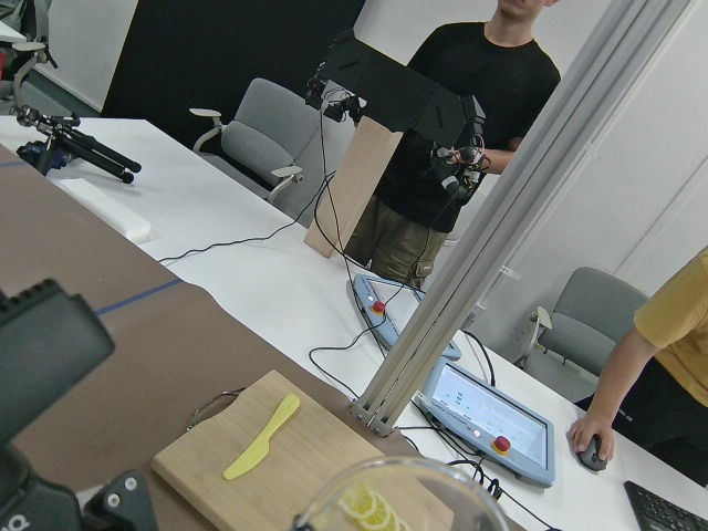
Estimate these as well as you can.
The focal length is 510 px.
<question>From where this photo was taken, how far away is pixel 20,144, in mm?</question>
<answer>It's about 1190 mm away.</answer>
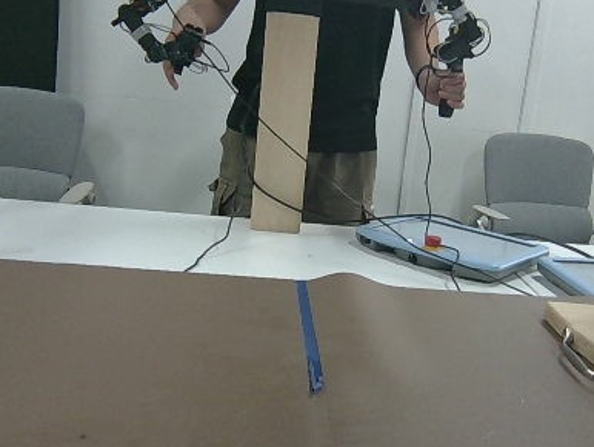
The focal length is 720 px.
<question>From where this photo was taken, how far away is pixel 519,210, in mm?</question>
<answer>It's about 2503 mm away.</answer>
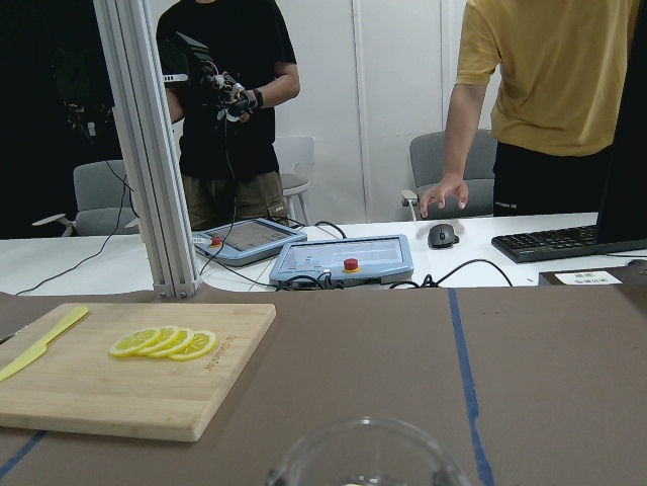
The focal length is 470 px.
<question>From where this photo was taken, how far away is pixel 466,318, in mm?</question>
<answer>It's about 570 mm away.</answer>
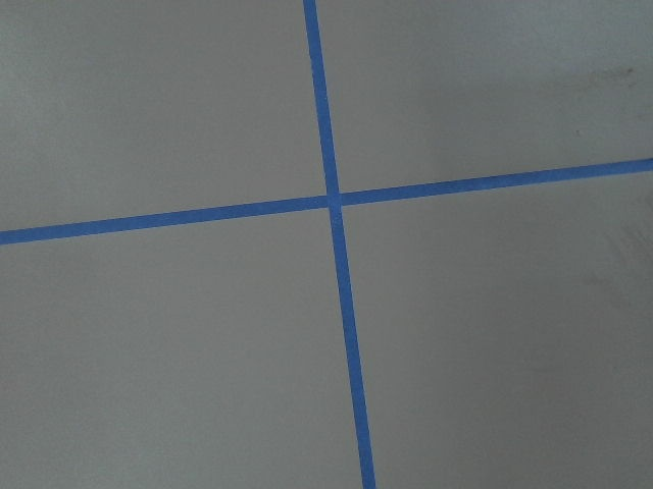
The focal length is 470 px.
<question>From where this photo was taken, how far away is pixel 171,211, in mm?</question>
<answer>It's about 363 mm away.</answer>
